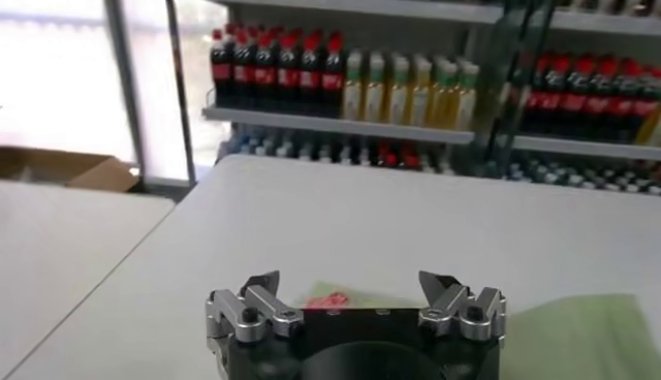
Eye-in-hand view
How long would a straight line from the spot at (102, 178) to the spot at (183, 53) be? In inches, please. 31.9
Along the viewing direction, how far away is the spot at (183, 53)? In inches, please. 64.0
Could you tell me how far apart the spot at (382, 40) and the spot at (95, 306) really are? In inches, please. 50.3
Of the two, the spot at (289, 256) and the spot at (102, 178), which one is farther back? spot at (102, 178)
